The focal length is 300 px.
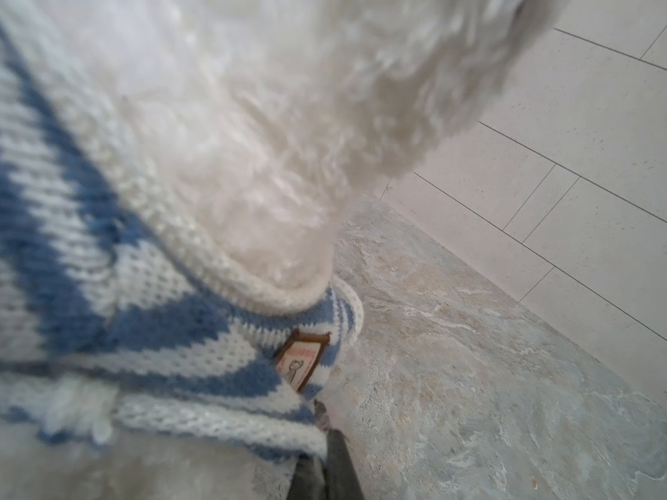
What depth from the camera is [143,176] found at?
0.167 ft

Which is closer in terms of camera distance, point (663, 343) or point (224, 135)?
point (224, 135)

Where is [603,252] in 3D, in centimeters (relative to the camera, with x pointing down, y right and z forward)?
(0.7, 41.1, 49.0)

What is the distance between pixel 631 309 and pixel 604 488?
0.905 ft

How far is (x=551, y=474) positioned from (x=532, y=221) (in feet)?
1.190

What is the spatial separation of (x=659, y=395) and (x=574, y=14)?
53.4cm

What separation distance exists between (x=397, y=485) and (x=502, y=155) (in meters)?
0.502

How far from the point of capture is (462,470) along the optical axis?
277 millimetres

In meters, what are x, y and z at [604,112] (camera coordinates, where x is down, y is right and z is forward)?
(-0.176, 0.372, 0.460)

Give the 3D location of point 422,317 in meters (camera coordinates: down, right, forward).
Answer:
(0.090, 0.121, 0.421)

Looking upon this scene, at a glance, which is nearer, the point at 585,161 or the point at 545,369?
the point at 545,369

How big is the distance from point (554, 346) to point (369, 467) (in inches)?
15.36

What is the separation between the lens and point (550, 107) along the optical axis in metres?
0.493

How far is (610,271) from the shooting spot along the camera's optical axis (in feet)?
1.603

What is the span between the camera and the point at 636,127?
444 mm

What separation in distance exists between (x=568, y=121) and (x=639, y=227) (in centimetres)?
17.2

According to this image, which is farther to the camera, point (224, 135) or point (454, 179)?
point (454, 179)

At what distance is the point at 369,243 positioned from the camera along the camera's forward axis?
51.7cm

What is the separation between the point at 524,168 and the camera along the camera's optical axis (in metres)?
0.529

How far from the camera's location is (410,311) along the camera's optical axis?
423 millimetres

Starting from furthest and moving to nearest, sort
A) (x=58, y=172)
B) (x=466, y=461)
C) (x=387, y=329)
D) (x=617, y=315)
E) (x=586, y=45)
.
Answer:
(x=617, y=315) → (x=586, y=45) → (x=387, y=329) → (x=466, y=461) → (x=58, y=172)

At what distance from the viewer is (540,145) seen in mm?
510

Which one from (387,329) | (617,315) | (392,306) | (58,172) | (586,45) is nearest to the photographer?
(58,172)
